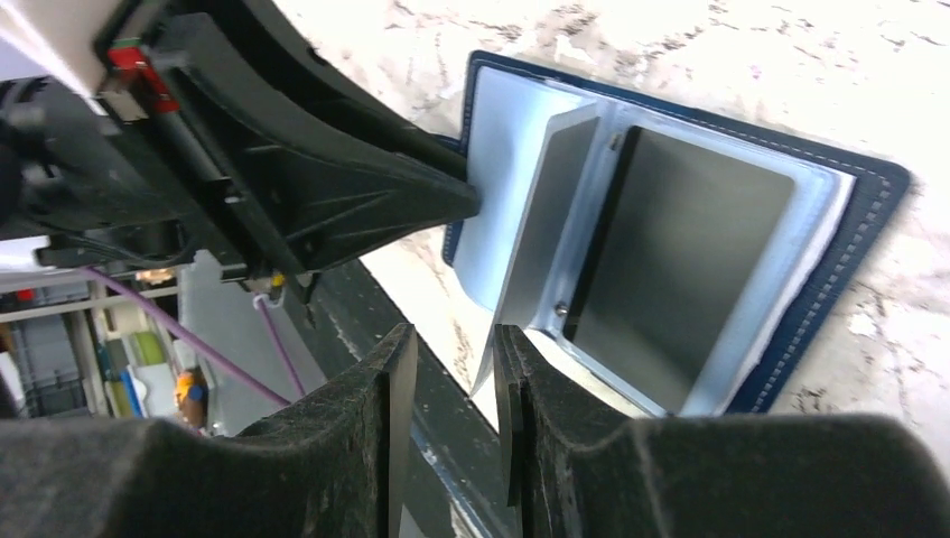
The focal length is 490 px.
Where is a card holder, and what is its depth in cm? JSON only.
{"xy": [730, 352], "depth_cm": 15.1}
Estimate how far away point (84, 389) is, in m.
1.925
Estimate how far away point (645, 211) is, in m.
0.162
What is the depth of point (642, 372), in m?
0.175
